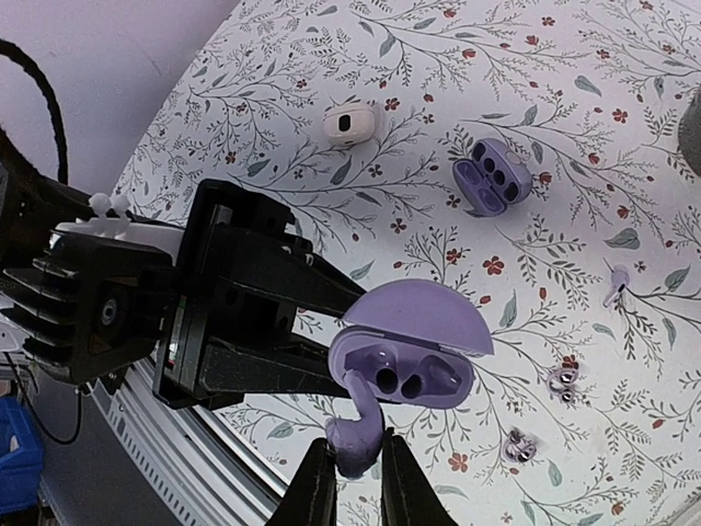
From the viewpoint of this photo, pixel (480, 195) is 0.30 m away.
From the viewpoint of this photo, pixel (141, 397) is 0.41 m away.
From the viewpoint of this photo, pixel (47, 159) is 0.46 m away.
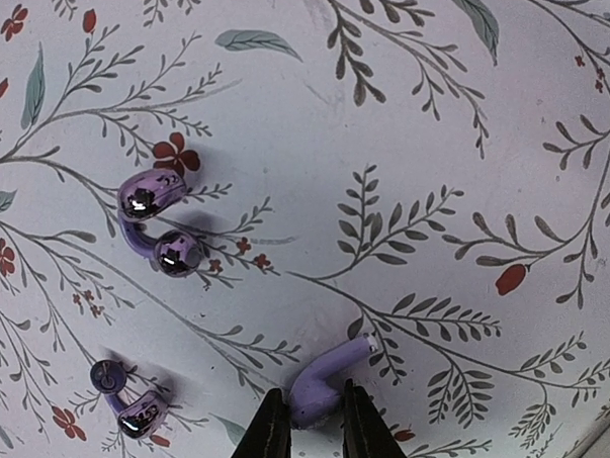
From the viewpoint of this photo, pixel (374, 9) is 0.08 m away.
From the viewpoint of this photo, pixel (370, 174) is 0.09 m away.
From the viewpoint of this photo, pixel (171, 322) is 0.10 m away.
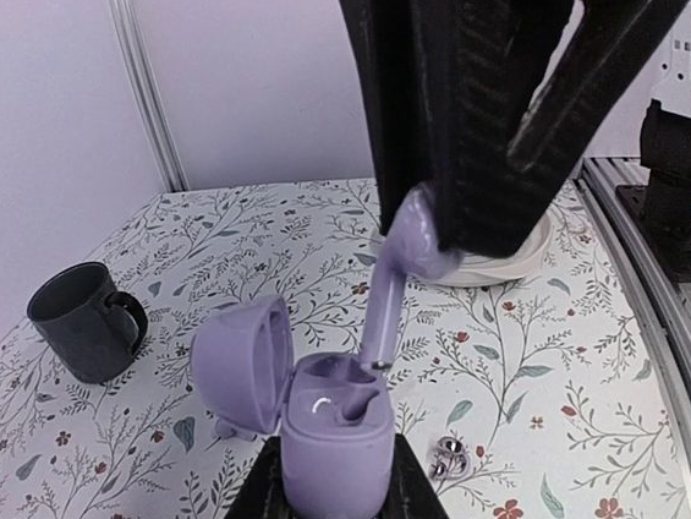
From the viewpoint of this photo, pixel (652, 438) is 0.21 m away.
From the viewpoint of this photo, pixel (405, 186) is 0.08 m away.
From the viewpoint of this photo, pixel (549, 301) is 0.34 m away.
